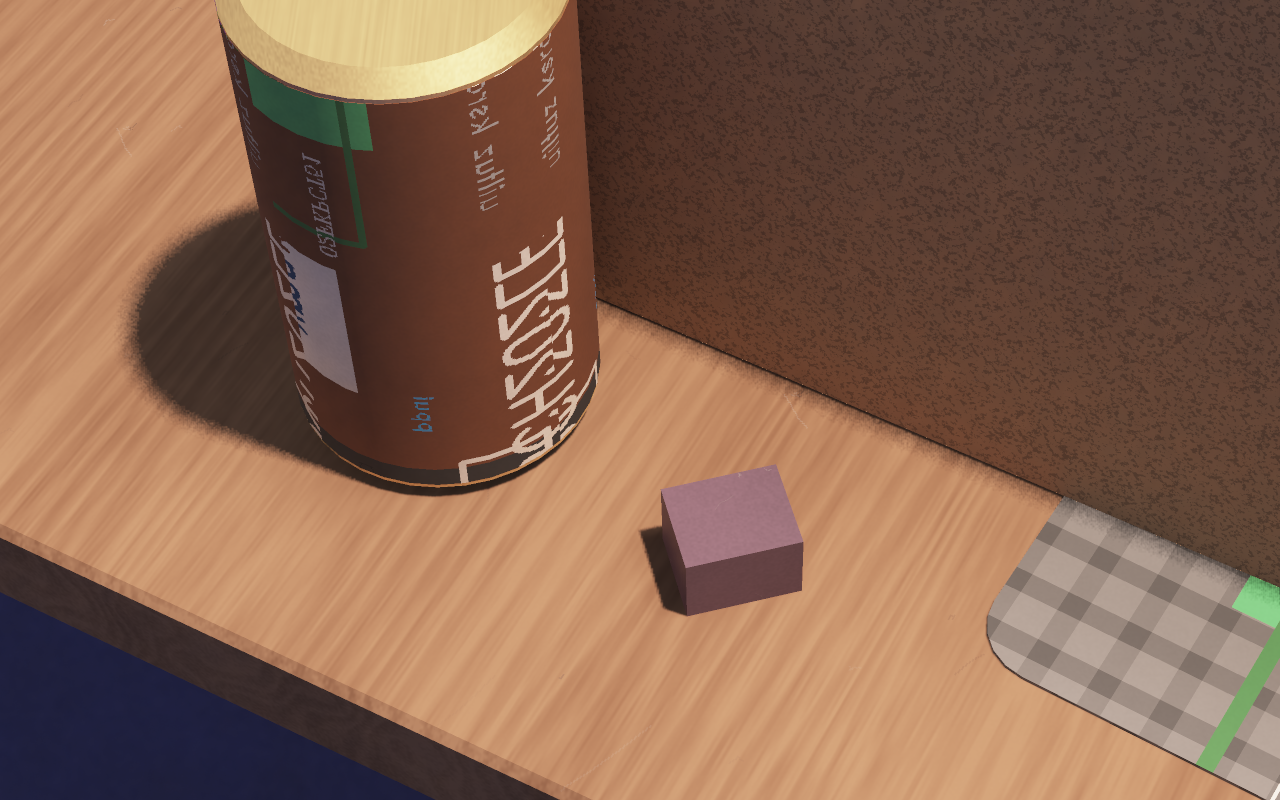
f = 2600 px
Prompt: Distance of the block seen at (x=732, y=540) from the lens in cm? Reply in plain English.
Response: It's roughly 51.7 cm from the lens.

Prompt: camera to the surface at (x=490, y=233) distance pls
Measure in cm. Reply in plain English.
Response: Around 48.8 cm.

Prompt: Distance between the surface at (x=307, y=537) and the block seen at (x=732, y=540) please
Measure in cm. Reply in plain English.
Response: Around 9.1 cm, point to point.

